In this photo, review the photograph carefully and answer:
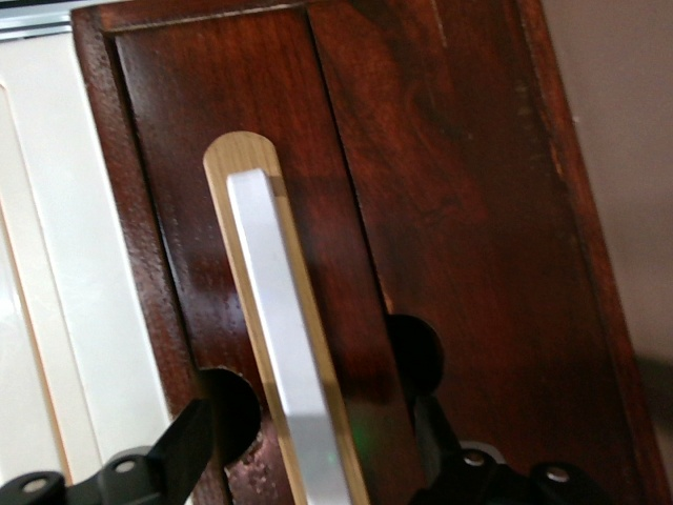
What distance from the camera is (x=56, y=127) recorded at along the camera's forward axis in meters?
0.158

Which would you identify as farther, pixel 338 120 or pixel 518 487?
pixel 338 120

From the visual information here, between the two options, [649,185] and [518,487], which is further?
[649,185]

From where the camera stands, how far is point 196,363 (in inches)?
6.42

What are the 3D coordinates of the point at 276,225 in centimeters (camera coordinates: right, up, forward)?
(-2.1, 1.1, 13.8)

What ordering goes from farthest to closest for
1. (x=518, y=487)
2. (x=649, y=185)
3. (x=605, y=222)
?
(x=605, y=222) → (x=649, y=185) → (x=518, y=487)

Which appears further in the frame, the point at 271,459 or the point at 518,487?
the point at 271,459

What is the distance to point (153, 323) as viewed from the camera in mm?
160

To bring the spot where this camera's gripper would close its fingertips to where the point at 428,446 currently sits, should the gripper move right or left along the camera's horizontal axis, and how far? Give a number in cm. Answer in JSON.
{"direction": "right", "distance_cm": 4.0}

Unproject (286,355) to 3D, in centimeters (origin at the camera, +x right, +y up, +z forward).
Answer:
(-1.8, -3.3, 13.8)

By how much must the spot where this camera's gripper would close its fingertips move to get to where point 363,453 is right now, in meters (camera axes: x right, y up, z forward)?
(0.022, -0.029, 0.006)

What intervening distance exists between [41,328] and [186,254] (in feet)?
0.202

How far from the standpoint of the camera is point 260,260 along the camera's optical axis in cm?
13.7

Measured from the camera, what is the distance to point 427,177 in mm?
177

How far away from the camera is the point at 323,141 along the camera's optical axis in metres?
0.170

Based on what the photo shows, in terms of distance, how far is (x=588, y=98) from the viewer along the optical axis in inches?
6.86

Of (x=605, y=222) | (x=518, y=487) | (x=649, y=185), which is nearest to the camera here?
(x=518, y=487)

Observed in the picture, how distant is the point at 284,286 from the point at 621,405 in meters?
0.168

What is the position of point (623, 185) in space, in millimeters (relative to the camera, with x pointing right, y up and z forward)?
(118, 30, 169)

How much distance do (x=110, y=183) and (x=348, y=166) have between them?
95 millimetres

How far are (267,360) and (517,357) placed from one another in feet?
0.361

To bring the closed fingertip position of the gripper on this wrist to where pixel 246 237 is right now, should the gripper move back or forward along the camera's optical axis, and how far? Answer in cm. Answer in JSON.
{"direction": "back", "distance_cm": 2.7}

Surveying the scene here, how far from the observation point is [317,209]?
0.555 ft

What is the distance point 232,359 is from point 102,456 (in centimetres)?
6.2

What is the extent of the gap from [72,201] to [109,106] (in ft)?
0.131

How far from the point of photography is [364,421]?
17.0 centimetres

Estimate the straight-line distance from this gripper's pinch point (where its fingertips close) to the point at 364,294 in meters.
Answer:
0.044
